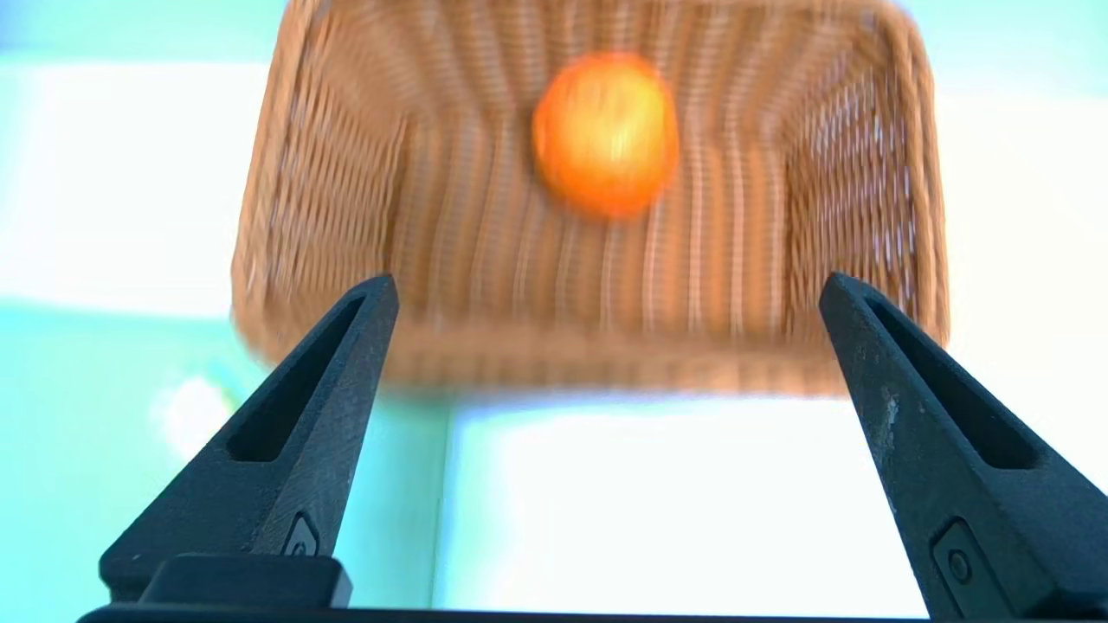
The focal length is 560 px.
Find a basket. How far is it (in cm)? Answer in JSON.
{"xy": [663, 301], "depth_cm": 31.1}
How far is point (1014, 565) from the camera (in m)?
0.06
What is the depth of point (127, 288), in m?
0.32
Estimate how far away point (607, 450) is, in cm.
30.1
